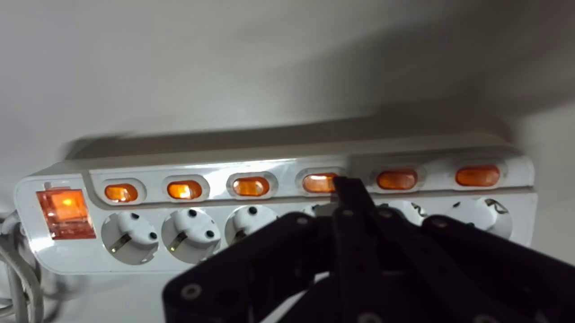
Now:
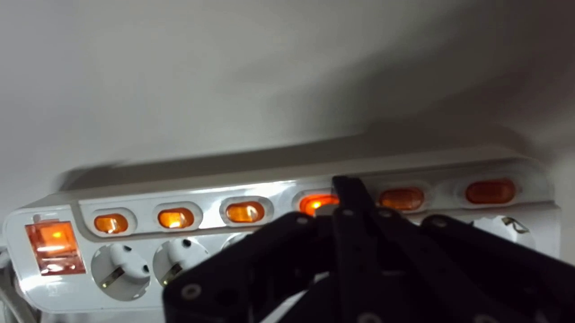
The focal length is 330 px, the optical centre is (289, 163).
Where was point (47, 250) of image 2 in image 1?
[58, 215]
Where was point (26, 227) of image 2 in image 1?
[37, 193]
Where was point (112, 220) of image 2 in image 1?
[122, 190]
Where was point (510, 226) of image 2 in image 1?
[492, 206]
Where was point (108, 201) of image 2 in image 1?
[118, 172]
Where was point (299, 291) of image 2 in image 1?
on the gripper
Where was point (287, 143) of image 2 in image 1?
[290, 122]
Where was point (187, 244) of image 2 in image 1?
[193, 214]
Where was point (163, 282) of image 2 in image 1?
[170, 249]
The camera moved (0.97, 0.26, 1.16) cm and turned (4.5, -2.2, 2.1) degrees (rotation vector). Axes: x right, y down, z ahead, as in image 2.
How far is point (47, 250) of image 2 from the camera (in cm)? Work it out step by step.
Match in image 1: (58, 215)
Lens distortion: small
Without the rotation = (58, 215) rotated by (-4.5, 2.2, -2.1) degrees = (75, 248)
Disparity in x = 75 − 47 = 28 px
Pixels from centre = 75 − 289 = -214 px
Depth = (focal length × move right − pixels from centre × move ahead) / disparity = (330 × 0.97 − (-214) × 1.16) / 28 = (320.1 − (-248.24)) / 28 = 568.34 / 28 = 20.3 cm
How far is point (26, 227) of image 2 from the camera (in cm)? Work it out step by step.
Match in image 1: (37, 193)
Lens distortion: small
Without the rotation = (37, 193) rotated by (-4.5, 2.2, -2.1) degrees = (56, 227)
Disparity in x = 56 − 26 = 30 px
Pixels from centre = 56 − 289 = -233 px
Depth = (focal length × move right − pixels from centre × move ahead) / disparity = (330 × 0.97 − (-233) × 1.16) / 30 = (320.1 − (-270.28)) / 30 = 590.38 / 30 = 19.7 cm
